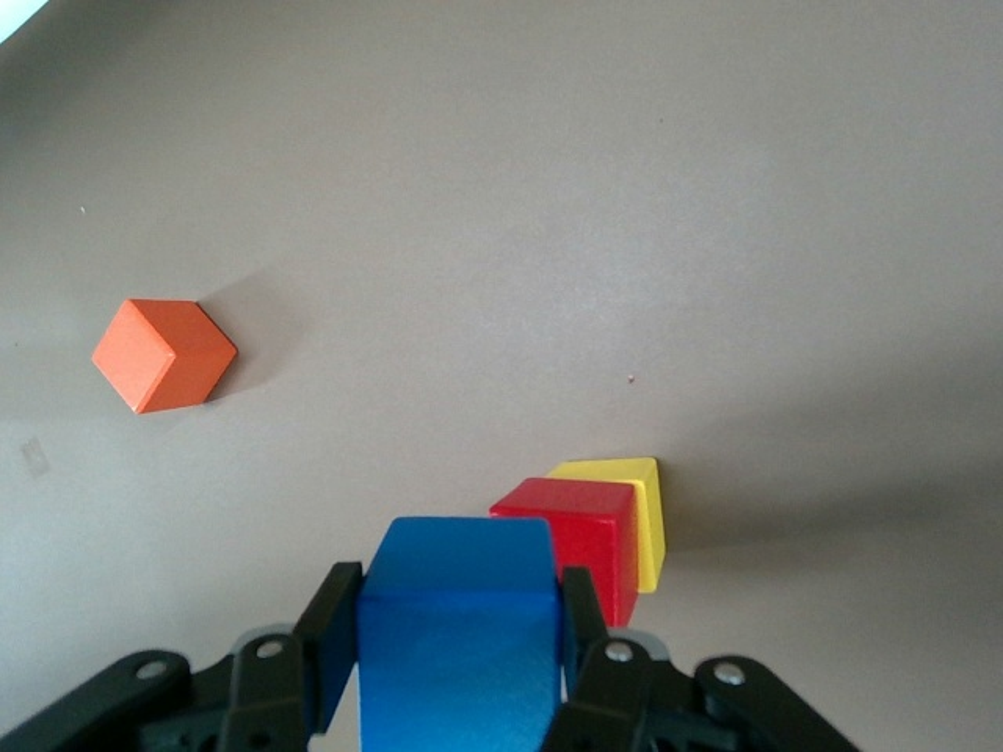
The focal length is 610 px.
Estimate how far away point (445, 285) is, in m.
0.333
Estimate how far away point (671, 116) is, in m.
0.286
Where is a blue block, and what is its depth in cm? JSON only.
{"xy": [458, 603], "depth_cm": 15.2}
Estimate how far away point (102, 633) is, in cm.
46.1
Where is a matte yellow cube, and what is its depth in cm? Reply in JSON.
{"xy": [638, 470], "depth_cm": 28.0}
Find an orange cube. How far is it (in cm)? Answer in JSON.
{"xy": [162, 353], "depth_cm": 34.7}
